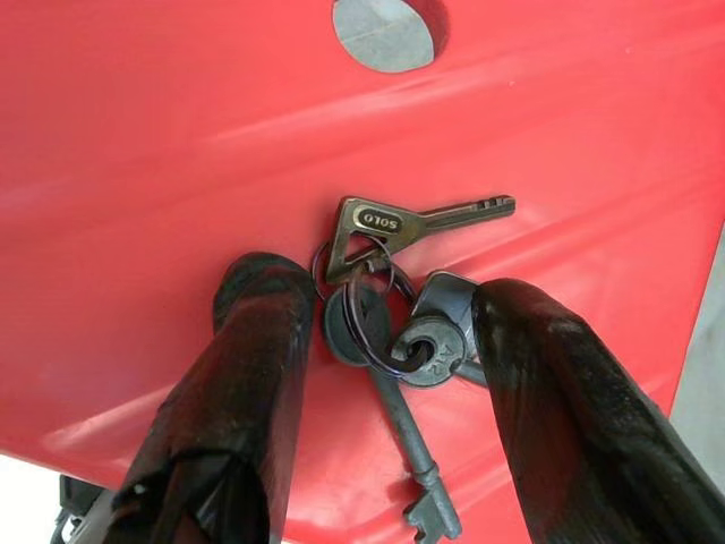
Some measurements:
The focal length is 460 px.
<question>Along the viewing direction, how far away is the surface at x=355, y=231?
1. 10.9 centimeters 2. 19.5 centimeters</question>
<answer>1</answer>
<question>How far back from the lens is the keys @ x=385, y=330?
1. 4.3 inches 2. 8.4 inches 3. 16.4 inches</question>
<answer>1</answer>
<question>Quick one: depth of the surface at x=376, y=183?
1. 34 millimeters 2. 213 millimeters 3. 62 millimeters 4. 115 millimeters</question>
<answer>4</answer>
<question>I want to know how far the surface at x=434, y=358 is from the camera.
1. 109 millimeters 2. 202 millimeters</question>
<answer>1</answer>
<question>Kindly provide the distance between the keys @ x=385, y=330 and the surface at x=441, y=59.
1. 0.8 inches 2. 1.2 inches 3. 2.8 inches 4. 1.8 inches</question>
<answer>3</answer>
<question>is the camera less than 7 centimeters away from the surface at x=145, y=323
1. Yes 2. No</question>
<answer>2</answer>
